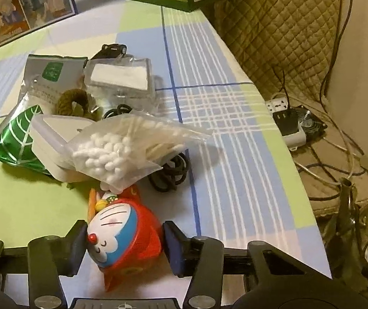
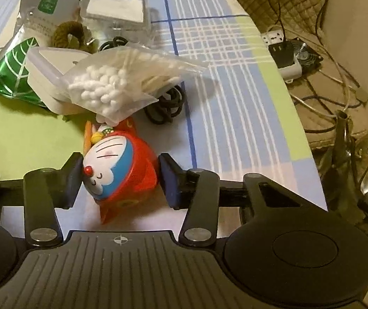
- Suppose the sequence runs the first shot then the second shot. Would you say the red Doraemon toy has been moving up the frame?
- Yes
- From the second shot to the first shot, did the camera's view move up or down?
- Up
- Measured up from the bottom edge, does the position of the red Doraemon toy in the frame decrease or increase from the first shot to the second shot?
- Increase
